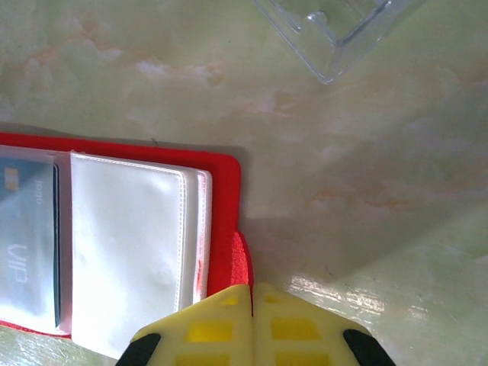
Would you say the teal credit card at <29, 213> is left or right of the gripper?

left

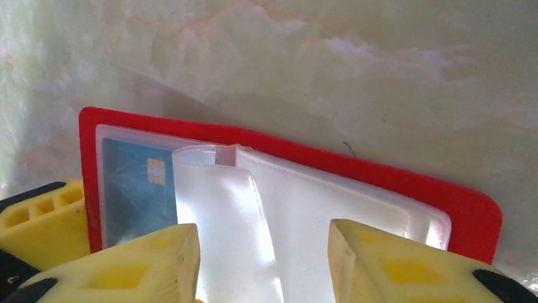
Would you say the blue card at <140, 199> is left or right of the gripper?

left

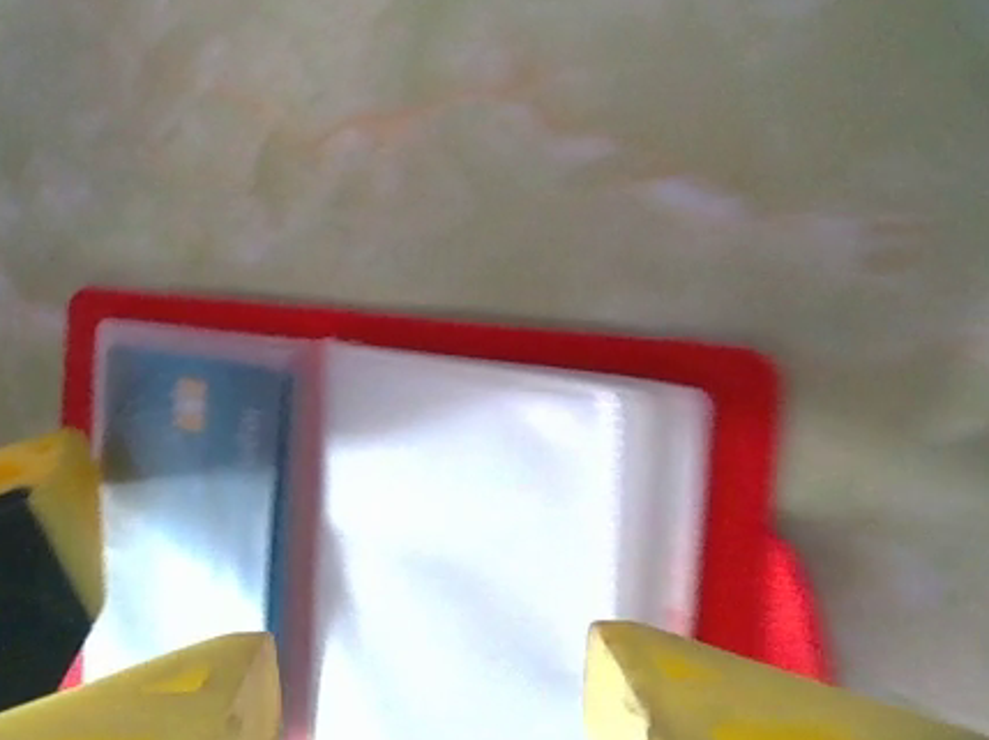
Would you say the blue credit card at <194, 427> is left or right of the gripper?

left

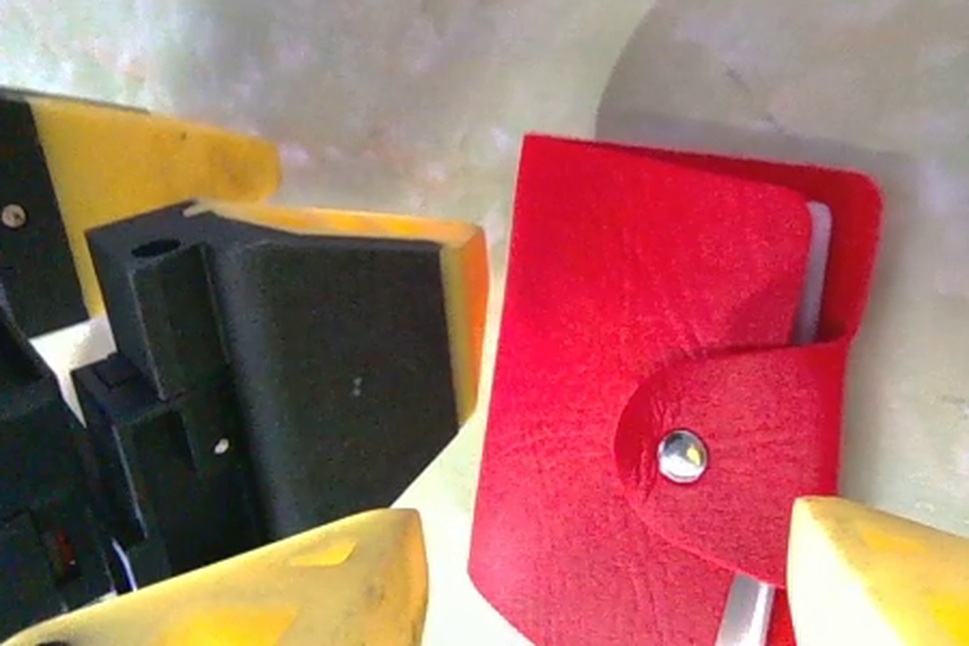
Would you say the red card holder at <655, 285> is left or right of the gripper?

right

